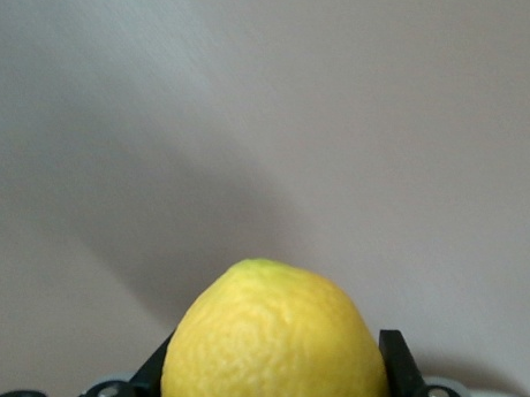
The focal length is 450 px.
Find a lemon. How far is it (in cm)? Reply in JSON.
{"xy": [273, 371], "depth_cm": 10.5}
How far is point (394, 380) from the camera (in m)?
0.124
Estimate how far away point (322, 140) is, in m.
0.224
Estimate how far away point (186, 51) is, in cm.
21.4
